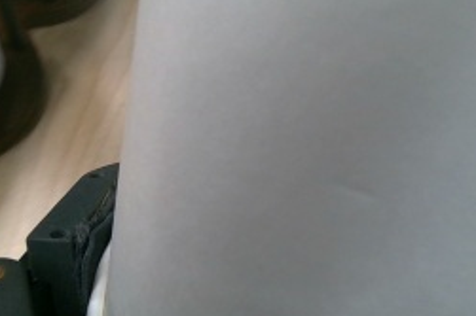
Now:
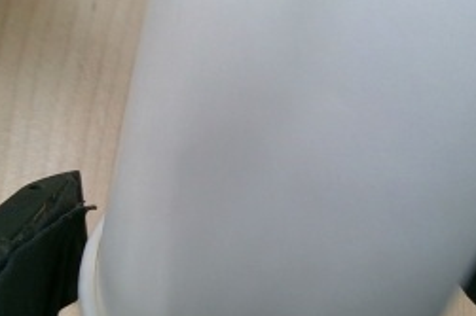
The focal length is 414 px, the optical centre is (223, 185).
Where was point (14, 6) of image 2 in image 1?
[85, 122]
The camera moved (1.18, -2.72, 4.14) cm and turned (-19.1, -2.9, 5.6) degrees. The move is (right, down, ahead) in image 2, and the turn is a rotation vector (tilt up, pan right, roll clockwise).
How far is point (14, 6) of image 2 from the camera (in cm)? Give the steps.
In image 1: (85, 122)
Lens distortion: small
With the camera's turn undone = (85, 122) rotated by (19.1, 2.9, -5.6) degrees = (81, -15)
Disparity in x = 81 - 14 = 67 px
Pixels from centre = 81 - 223 = -142 px
Depth = (focal length · move right - pixels from centre · move ahead) / disparity = (414 · 1.18 - (-142) · 4.14) / 67 = (488.52 - (-587.88)) / 67 = 1076.4 / 67 = 16.1 cm
